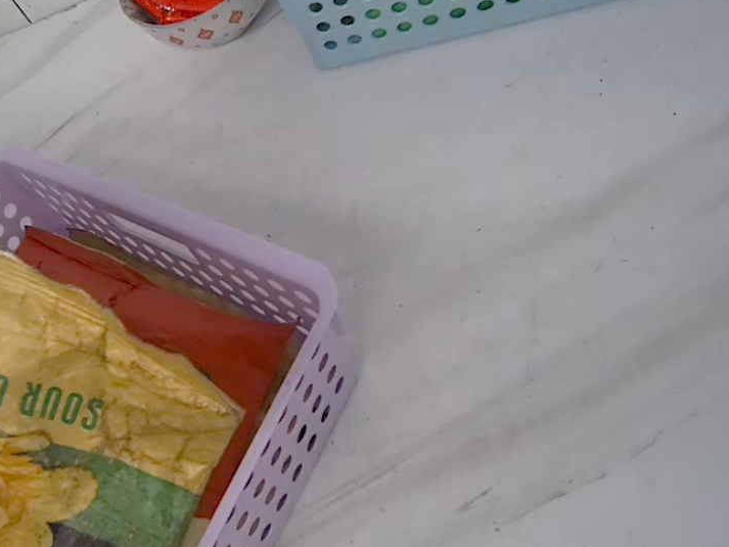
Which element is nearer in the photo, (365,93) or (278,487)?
(278,487)

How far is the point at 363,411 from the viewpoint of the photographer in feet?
1.154

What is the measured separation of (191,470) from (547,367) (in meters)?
0.169

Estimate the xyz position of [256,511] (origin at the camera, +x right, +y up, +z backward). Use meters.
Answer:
(-0.048, -0.094, -0.287)

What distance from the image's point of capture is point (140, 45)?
0.521m

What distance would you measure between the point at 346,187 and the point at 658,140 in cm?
15.7

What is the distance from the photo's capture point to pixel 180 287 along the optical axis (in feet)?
1.295

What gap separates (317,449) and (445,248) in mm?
120

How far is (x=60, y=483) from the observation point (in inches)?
10.21

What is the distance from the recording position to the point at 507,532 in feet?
1.030

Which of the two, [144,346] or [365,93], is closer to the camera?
[144,346]

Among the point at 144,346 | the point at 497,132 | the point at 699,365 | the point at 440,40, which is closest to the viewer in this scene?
the point at 144,346

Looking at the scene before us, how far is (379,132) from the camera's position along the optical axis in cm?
42.4

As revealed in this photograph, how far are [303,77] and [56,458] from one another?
0.951ft

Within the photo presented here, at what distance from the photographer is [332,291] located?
0.292 meters

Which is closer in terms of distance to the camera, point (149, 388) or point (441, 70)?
point (149, 388)

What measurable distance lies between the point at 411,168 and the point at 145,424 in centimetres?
20.8

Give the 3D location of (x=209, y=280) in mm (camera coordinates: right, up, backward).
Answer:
(-88, -3, -370)

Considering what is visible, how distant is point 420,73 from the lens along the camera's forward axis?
43.5 cm

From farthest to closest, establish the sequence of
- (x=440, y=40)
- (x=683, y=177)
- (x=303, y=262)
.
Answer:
1. (x=440, y=40)
2. (x=683, y=177)
3. (x=303, y=262)

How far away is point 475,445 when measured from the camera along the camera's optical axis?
13.10 inches

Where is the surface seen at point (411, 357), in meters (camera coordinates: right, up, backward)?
(0.020, -0.039, -0.358)

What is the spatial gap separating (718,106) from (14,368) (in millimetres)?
345
